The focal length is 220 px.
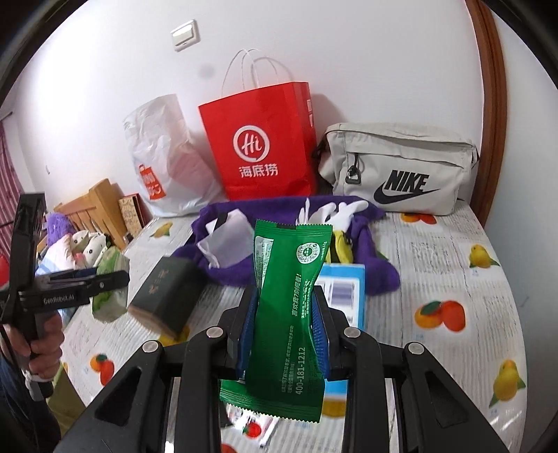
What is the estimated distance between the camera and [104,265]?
0.183 metres

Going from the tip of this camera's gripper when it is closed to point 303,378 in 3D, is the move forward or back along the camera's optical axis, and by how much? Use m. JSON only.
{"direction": "back", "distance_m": 0.041}

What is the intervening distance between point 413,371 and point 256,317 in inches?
3.15

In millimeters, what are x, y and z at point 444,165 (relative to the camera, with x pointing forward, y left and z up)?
(327, -327, 146)

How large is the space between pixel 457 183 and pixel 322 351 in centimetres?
45.6

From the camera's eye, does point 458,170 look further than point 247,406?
Yes

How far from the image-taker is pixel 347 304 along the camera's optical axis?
0.216 m

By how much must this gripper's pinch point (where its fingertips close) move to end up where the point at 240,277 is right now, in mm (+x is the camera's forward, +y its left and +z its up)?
(185, 66, -24)

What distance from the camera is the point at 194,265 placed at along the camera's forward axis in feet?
1.039

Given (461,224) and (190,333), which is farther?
(461,224)

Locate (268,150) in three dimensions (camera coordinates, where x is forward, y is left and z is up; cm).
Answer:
(42.8, 3.3, 18.5)

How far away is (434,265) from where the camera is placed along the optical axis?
293 millimetres

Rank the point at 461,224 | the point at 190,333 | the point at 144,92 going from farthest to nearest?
the point at 144,92 → the point at 461,224 → the point at 190,333

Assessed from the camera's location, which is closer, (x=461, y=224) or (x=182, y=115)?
(x=461, y=224)

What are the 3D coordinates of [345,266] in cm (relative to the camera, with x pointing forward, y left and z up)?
(25.5, -7.5, -3.6)

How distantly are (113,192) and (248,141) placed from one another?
0.838m

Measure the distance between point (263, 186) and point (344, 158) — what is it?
7.65 inches

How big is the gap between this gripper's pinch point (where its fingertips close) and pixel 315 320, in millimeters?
35

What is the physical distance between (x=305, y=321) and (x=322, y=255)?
4.4 cm

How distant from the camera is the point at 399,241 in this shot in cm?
35.4

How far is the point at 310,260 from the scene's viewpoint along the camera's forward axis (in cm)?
13.2

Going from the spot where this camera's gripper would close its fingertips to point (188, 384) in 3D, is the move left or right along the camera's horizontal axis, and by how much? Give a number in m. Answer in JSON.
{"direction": "left", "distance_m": 0.030}

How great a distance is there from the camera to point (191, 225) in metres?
0.432

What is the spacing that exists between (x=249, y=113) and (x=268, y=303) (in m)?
0.404

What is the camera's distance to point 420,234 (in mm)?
355

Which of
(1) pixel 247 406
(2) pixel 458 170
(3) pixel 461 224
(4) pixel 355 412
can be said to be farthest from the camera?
(3) pixel 461 224

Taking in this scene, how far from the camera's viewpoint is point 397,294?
272 mm
